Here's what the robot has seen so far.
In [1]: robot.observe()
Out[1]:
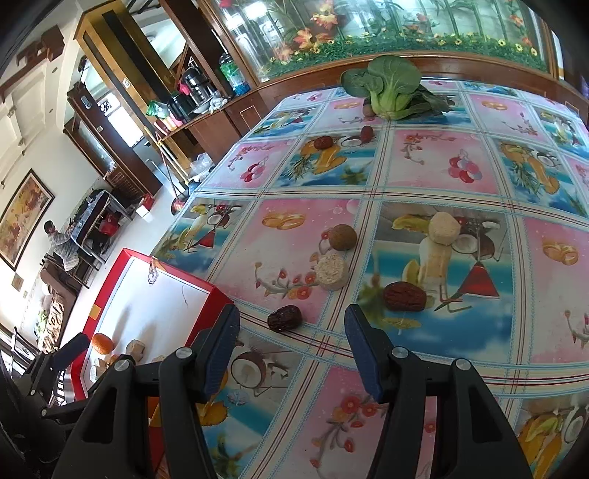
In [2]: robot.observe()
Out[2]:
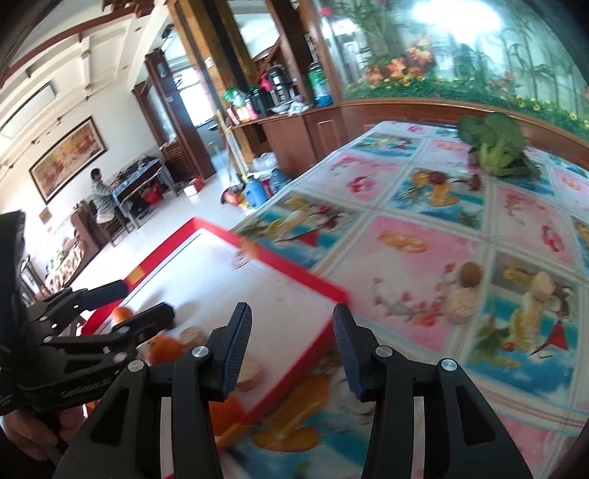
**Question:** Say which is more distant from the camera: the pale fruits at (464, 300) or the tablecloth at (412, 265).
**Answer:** The tablecloth

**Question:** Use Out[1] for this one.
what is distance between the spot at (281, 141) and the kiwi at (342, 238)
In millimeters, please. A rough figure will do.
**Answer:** 266 mm

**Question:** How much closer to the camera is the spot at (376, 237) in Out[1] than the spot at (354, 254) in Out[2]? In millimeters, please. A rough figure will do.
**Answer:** 42 mm

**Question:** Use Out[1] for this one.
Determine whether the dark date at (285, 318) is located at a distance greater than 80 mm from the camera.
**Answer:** Yes

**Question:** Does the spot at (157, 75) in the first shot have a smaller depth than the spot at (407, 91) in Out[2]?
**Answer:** No

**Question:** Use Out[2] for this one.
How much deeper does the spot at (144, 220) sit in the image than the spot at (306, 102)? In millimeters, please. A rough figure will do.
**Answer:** 1773 mm

